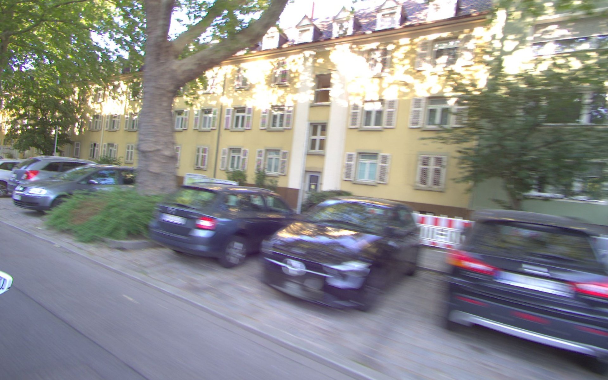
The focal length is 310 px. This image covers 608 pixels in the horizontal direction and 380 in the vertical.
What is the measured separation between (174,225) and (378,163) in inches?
534

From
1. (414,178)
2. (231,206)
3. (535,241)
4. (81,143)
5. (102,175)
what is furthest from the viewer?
(81,143)

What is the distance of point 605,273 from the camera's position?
305 cm

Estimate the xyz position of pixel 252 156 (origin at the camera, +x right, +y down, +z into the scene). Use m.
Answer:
(-3.69, -2.85, 21.95)

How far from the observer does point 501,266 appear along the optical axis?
339cm

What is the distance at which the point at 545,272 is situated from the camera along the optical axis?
317 cm

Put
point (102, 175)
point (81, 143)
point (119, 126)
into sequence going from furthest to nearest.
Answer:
1. point (81, 143)
2. point (119, 126)
3. point (102, 175)

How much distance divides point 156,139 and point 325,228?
583 cm

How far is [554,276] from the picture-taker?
3133 millimetres

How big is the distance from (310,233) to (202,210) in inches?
76.6

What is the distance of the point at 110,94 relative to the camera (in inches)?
1259

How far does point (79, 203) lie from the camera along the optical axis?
7.54 meters

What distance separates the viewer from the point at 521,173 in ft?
32.4

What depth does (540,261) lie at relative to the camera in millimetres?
3265

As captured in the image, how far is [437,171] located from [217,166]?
1559cm

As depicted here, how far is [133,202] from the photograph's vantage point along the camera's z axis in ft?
24.5

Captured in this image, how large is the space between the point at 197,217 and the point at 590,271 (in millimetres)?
5150

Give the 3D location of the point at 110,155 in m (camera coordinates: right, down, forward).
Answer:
(-19.84, -4.18, 31.88)

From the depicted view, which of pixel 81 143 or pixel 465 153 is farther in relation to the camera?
pixel 81 143

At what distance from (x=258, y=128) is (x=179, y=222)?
17256 millimetres

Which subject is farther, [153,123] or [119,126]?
[119,126]

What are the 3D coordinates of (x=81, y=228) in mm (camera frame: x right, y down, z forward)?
(-4802, 627, 6698)

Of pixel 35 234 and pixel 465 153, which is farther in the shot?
pixel 465 153
